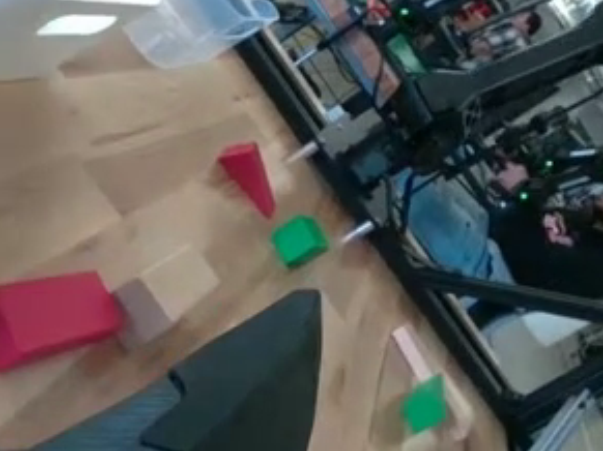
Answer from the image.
Between pixel (x=48, y=373) and pixel (x=332, y=216), the more distant from the lens is pixel (x=332, y=216).
The camera's distance to pixel (x=318, y=139) is greater than its distance to pixel (x=340, y=329) by 186 mm.
The camera depth at pixel (x=376, y=356) is 597 mm.
Of pixel (x=492, y=79) and pixel (x=533, y=222), the camera is closer to pixel (x=492, y=79).
The actual distance between pixel (x=332, y=216) and pixel (x=340, y=329) is close to 174 mm.
The estimated distance from pixel (x=376, y=356) to pixel (x=533, y=222) is 1608 mm.
